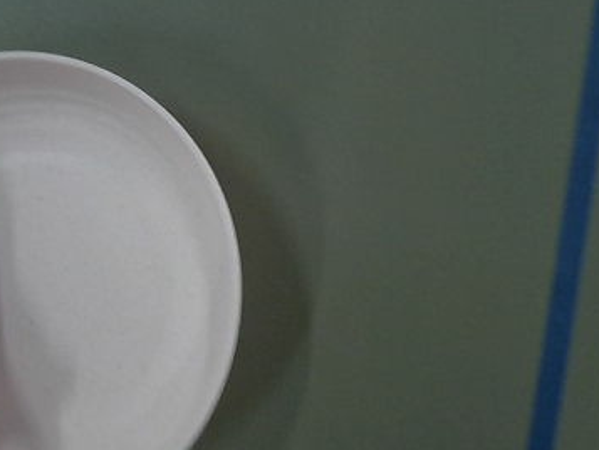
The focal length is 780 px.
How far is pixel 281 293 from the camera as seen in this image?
324 millimetres

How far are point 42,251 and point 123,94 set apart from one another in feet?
0.26

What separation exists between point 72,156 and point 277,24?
0.345 feet

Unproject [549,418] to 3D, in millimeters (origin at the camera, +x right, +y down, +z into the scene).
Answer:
(97, 75, 302)

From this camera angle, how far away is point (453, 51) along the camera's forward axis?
1.033 ft

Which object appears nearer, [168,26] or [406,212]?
[406,212]

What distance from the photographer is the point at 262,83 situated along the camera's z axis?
0.33m

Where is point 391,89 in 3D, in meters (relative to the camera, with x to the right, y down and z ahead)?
(0.038, -0.056, 0.319)

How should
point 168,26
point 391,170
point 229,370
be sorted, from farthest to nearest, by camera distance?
point 168,26
point 391,170
point 229,370

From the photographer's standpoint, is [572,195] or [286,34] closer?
[572,195]

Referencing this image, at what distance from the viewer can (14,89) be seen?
1.093 ft

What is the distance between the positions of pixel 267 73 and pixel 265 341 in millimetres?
113

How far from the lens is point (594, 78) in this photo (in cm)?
30.3

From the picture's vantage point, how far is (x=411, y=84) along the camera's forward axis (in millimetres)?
318

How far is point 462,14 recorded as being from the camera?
31.5cm

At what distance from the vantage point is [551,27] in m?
0.31

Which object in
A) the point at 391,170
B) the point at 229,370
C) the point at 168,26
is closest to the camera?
the point at 229,370

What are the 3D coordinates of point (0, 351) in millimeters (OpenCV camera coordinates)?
(-129, 55, 343)

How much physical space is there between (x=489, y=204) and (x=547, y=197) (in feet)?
0.07

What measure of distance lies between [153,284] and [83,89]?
8.7 cm

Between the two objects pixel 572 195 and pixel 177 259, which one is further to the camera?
pixel 177 259

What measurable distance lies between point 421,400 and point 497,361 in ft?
0.11

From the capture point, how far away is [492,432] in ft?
1.00
